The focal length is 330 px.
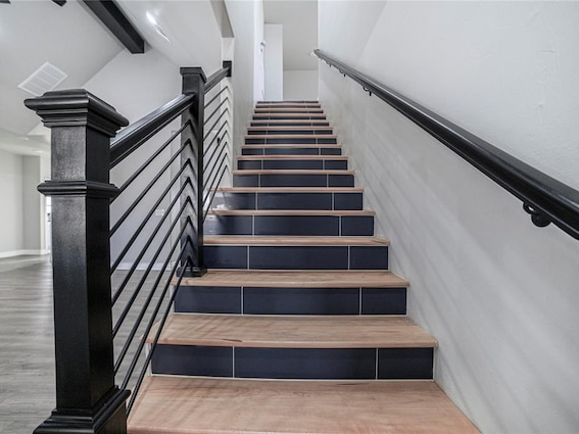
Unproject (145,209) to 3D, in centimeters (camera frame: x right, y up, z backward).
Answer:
(-258, 13, -586)

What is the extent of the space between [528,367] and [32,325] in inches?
145

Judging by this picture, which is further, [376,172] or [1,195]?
[1,195]

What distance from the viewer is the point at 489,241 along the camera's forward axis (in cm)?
95

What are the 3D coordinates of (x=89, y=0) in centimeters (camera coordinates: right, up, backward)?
(-260, 281, -423)

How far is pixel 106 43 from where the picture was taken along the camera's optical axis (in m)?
5.51

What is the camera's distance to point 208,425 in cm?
97

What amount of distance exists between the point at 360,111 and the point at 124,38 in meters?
4.82

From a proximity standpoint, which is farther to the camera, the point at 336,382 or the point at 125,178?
the point at 125,178

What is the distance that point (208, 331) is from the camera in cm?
131

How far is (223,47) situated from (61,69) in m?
3.73

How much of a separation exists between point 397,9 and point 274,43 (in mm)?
6696

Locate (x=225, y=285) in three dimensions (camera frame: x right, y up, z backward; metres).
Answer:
(-0.29, -0.31, -1.49)

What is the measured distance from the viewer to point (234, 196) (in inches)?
92.1

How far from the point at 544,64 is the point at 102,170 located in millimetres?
1013

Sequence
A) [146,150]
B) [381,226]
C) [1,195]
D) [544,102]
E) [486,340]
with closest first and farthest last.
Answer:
[544,102] → [486,340] → [381,226] → [146,150] → [1,195]

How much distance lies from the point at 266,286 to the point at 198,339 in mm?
390

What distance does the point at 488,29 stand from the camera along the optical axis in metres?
0.94

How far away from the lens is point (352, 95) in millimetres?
2689

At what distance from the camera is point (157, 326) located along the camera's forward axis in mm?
1358

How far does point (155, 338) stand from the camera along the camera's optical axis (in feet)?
3.92

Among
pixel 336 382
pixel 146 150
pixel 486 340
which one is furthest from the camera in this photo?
pixel 146 150

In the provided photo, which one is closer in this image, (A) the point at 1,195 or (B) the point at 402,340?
(B) the point at 402,340
